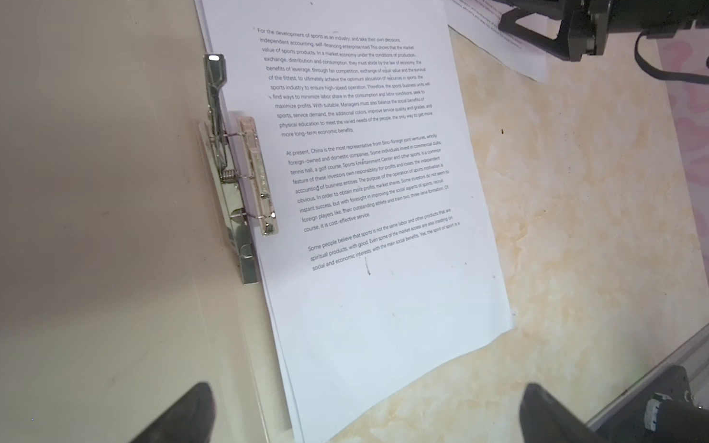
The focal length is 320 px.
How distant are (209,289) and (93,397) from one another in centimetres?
7.2

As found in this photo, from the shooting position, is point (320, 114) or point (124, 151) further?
point (320, 114)

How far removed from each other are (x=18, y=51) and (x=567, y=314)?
48.0 cm

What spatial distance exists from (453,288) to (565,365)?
17.6cm

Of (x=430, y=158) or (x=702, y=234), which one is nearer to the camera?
(x=430, y=158)

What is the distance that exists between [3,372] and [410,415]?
0.795 ft

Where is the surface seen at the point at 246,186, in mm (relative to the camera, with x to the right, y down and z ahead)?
(-66, -20, 201)

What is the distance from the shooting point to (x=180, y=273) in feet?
0.644

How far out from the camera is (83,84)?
0.612 ft

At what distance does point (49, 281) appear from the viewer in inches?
6.78

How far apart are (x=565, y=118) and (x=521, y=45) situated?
99mm

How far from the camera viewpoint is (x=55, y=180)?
177mm

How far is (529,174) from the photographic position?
0.343 metres

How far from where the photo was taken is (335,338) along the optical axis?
0.754 ft

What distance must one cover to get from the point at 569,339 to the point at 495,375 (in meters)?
0.114

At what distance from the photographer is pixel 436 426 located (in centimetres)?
26.1

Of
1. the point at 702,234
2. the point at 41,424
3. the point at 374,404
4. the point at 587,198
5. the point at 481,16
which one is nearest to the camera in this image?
the point at 41,424

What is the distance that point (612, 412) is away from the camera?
1.158ft

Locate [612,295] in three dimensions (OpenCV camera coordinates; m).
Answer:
(0.316, 0.084, 0.384)

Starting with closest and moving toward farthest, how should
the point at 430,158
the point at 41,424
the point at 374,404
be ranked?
the point at 41,424 → the point at 374,404 → the point at 430,158

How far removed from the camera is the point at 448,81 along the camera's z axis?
30.2 cm

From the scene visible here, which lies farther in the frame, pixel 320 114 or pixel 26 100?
pixel 320 114

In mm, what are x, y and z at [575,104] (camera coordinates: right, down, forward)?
(279, -138, 395)
